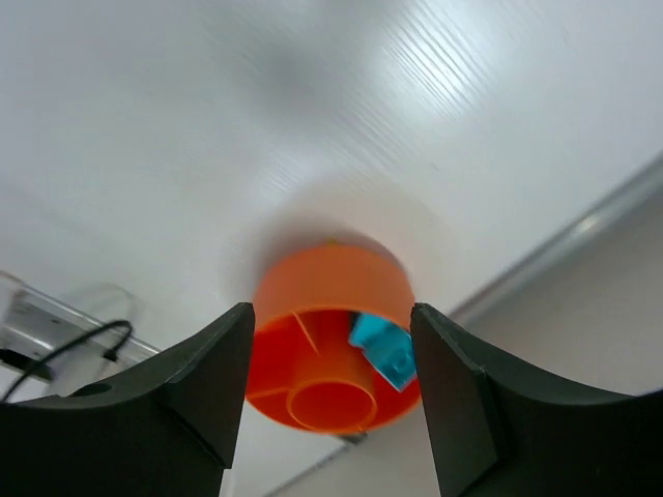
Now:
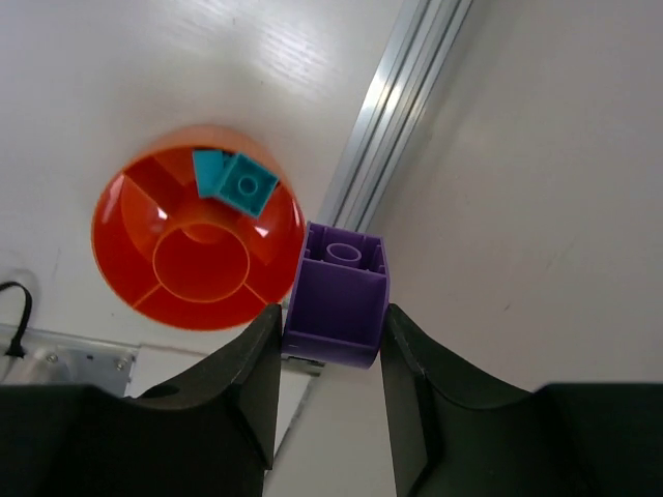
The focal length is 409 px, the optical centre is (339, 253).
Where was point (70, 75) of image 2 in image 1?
[258, 165]
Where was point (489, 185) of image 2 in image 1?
hidden
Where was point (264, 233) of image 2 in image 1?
hidden
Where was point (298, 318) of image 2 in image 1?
moved
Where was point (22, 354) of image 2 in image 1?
[115, 359]
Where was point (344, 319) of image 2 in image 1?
moved
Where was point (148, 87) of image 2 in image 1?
[323, 194]
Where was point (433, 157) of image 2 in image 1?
[552, 334]
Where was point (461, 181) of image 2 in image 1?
hidden
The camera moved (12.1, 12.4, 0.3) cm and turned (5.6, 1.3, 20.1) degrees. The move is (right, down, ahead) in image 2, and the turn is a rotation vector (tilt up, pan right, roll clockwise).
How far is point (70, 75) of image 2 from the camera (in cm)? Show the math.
Same point in image 1: (258, 165)
Lens distortion: small
With the camera's turn undone = (258, 165) rotated by (-5.6, -1.3, -20.1) degrees = (231, 239)
Parallax in y = 239 - 75 = 164 px
Pixels from centre = 239 - 253 = -14 px
Depth = (focal length * move down - pixels from centre * move ahead) / parallax = (409 * 12.4 - (-14) * 0.3) / 164 = (5071.6 - (-4.2)) / 164 = 5075.8 / 164 = 31.0 cm
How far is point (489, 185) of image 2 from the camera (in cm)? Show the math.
Same point in image 1: hidden, so can't triangulate
Depth by eye ~ 28.4 cm
